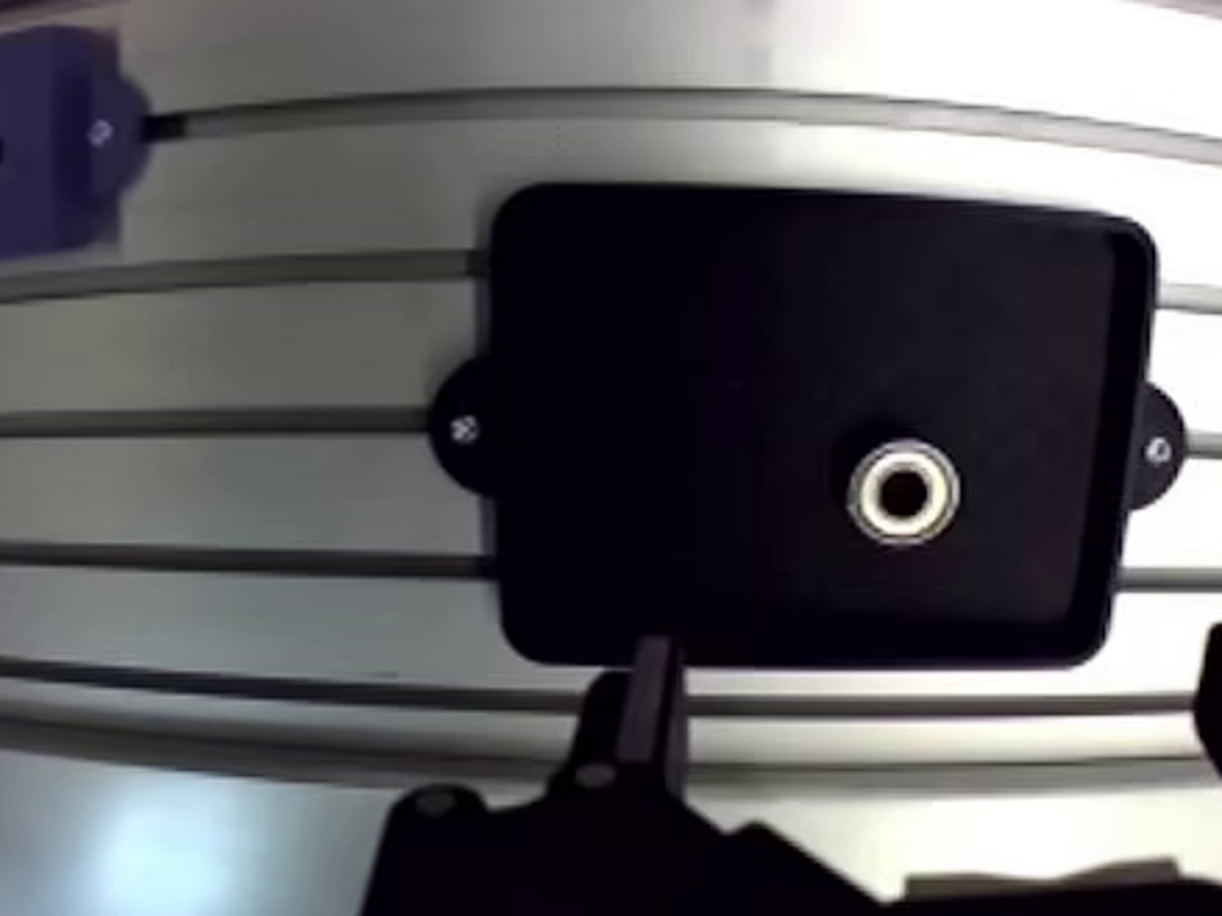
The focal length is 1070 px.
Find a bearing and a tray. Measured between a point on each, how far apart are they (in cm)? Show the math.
Bearing: pixel (903, 494), depth ≈ 33.5 cm
Tray: pixel (669, 335), depth ≈ 31.8 cm
Gap in the image plane ≈ 8.6 cm
Depth gap = 33.5 - 31.8 = 1.7 cm
Distance = sqrt(gap in the image plane^2 + depth gap^2) = sqrt(8.6^2 + 1.7^2) = 8.8 cm
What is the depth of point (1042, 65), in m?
0.299
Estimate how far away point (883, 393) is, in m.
0.330
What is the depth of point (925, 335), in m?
0.324
